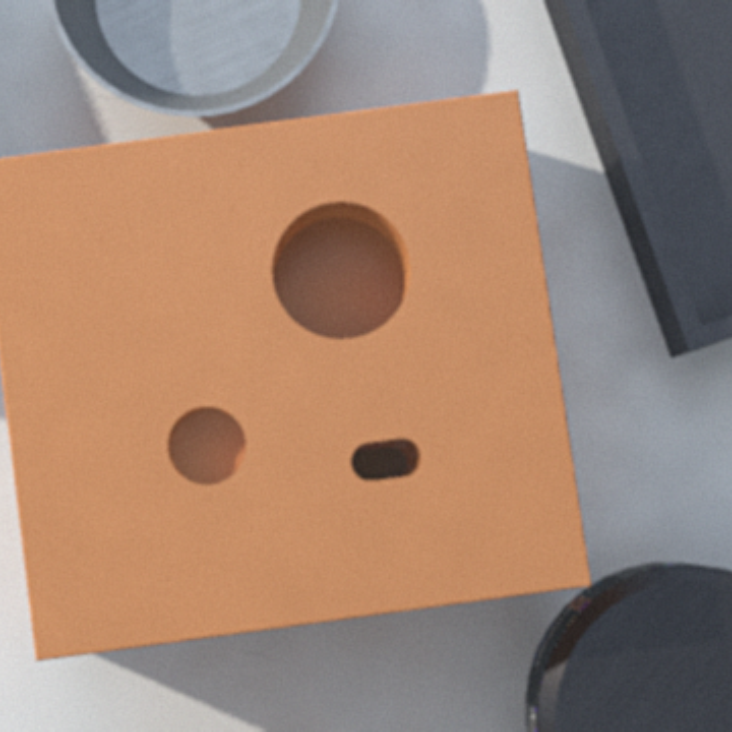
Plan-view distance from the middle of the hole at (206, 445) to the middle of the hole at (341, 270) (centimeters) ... 5.8
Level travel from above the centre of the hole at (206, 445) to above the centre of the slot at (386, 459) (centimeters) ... 4.7
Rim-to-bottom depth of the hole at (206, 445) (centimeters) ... 1.1
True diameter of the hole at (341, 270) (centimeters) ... 3.7
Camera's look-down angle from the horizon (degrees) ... 85
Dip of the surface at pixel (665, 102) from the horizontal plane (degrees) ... 0
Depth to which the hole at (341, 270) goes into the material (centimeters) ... 2.5
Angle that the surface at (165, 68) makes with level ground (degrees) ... 0
